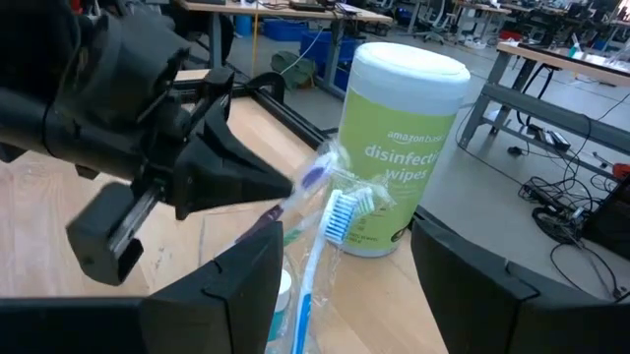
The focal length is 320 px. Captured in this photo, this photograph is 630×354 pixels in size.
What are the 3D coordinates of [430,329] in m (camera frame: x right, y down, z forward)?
(0.111, 0.147, 0.306)

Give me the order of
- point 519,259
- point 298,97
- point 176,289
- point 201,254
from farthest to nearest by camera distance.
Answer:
point 298,97 → point 519,259 → point 201,254 → point 176,289

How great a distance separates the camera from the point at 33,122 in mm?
186

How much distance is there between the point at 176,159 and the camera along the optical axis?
19.4cm

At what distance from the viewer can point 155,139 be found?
0.198 meters

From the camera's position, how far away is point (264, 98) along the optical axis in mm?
659

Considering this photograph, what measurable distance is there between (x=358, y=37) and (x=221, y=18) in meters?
1.571

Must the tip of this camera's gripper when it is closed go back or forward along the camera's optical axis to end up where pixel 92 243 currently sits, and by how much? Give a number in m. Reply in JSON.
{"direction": "forward", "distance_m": 0.038}

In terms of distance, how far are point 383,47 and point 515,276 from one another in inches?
10.59

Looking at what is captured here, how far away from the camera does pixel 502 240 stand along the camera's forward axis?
1791 mm

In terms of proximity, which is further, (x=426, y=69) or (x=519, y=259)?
(x=519, y=259)

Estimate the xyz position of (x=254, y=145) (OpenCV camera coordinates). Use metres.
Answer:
(-0.104, -0.056, 0.532)

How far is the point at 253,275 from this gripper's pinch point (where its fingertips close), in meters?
0.045

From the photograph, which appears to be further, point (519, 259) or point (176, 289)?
point (519, 259)

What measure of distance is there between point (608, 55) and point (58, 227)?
3.062 m

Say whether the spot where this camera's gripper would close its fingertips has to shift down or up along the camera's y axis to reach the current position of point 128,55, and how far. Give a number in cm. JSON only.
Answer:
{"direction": "up", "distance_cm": 8.3}

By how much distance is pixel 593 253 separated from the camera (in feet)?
5.986

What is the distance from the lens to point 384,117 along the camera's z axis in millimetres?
269

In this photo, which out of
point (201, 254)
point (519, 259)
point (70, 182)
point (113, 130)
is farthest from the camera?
point (519, 259)

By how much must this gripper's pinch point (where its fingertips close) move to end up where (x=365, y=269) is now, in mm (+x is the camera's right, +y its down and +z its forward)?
(44, 84, 245)

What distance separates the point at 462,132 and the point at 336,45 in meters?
1.422

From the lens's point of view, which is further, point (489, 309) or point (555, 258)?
point (555, 258)

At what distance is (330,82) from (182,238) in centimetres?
303.0

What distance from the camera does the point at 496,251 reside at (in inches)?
67.50

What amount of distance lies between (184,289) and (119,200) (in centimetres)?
12.8

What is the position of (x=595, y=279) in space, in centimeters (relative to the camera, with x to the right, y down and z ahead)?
(145.8, 53.1, 164.6)

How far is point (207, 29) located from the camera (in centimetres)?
237.8
